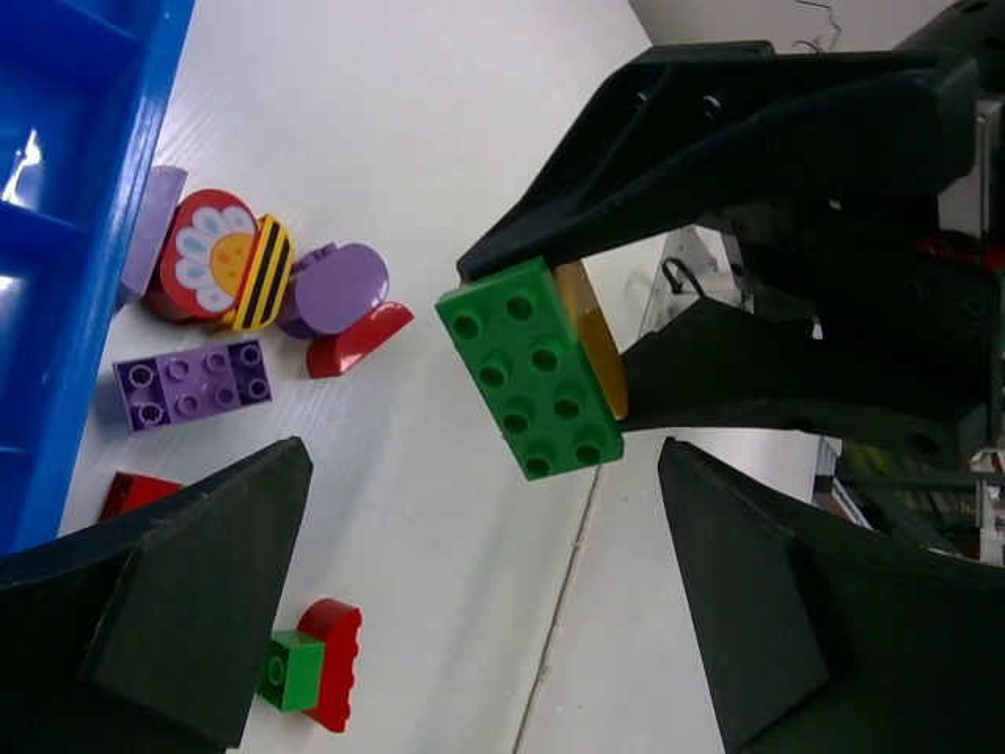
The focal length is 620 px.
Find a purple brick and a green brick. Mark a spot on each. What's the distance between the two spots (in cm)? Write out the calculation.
Purple brick: pixel (165, 181), depth ~ 27.4 cm
Green brick: pixel (511, 329), depth ~ 16.6 cm
Gap across the image ~ 17.2 cm
Depth gap = 27.4 - 16.6 = 10.8 cm
Straight-line distance = sqrt(gap across the image**2 + depth gap**2) = sqrt(17.2**2 + 10.8**2) = 20.3 cm
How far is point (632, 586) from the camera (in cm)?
56.6
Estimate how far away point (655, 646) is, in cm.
58.8
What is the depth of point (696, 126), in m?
0.167
